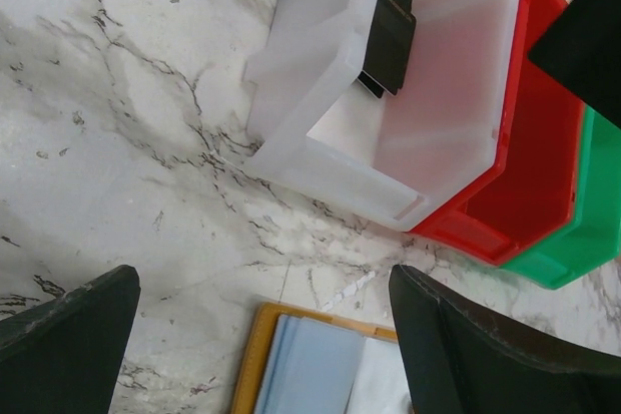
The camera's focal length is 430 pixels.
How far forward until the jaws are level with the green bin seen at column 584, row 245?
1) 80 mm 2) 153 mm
2
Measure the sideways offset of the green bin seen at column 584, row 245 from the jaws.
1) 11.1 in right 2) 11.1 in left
1
